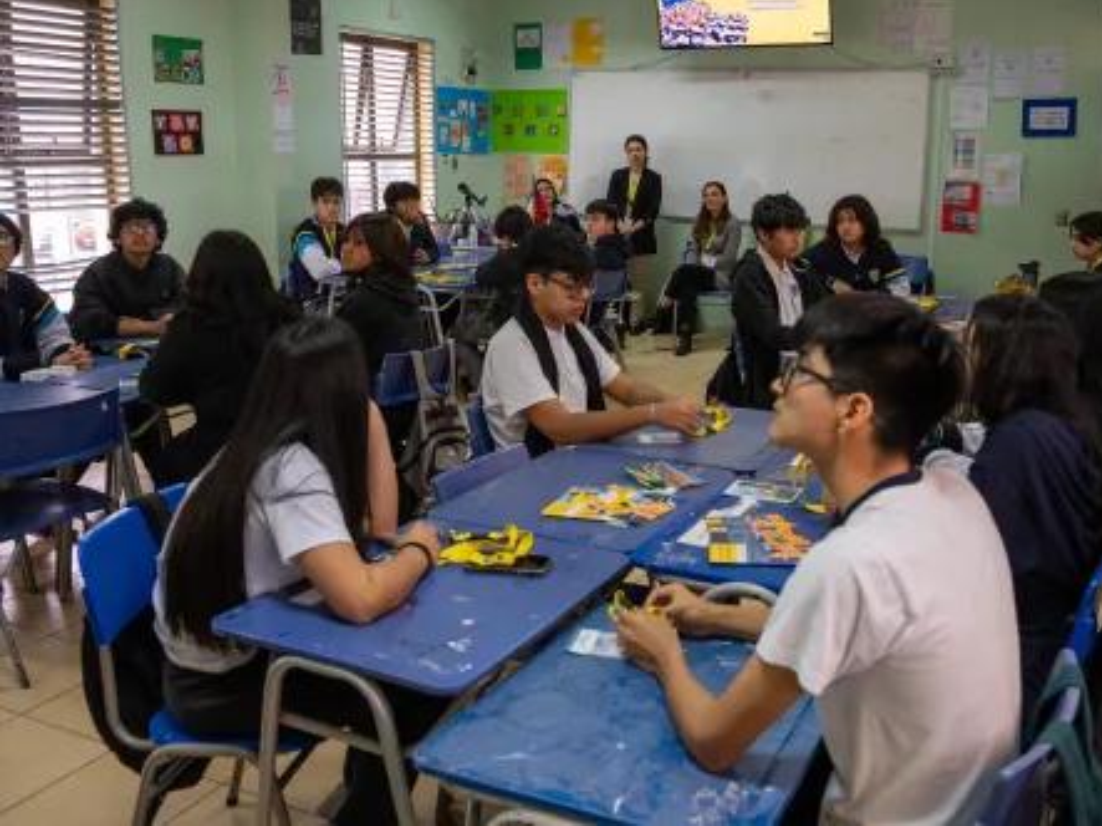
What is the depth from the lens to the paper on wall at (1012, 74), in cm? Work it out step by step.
Opposite edges: (1009, 50), (1009, 99)
Real size parallel to the image plane ≈ 34.9 cm
Apparent size = 99 − 50 = 49 px
Focal length ≈ 1070 px
Depth = focal length × real size ÷ apparent size = 1070 × 34.9 ÷ 49 = 762.1 cm
